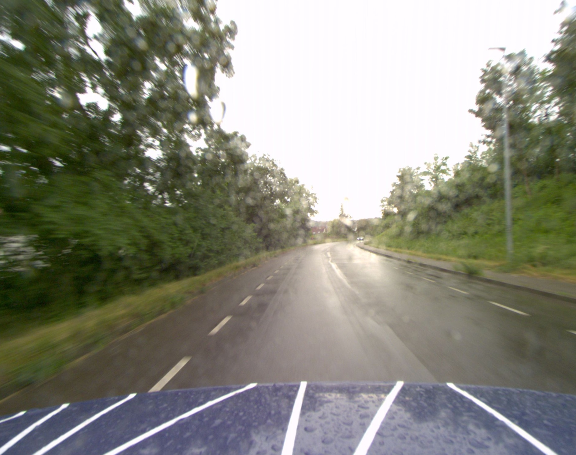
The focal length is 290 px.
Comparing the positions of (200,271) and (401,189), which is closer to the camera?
(200,271)

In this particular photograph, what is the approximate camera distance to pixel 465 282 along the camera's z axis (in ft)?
31.5

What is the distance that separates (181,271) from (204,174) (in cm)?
459

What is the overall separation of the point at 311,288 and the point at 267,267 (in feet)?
22.4

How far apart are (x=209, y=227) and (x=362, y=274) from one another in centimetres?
658

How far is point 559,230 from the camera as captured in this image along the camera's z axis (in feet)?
35.6

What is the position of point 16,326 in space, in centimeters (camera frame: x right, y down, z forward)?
(-446, 164, 493)

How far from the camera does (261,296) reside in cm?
814

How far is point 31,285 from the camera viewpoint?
197 inches

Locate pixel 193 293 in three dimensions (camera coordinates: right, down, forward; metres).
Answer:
(-2.52, 1.77, 7.77)

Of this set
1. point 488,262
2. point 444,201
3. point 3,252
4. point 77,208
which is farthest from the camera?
point 444,201

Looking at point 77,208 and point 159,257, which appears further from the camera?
point 159,257

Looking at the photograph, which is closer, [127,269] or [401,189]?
[127,269]

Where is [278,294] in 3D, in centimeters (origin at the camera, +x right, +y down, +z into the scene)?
(-24, 197, 830)

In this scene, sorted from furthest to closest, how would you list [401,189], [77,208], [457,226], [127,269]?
1. [401,189]
2. [457,226]
3. [127,269]
4. [77,208]

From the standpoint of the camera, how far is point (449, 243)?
19.3 m

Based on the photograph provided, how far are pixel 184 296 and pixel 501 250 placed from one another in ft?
44.8

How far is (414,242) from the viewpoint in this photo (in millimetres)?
26405

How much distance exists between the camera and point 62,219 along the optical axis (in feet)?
16.7

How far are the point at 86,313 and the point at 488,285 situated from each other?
1053cm

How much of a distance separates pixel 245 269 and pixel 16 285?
916 centimetres

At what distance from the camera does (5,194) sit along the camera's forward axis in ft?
15.9

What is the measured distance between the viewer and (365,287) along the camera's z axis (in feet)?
29.6
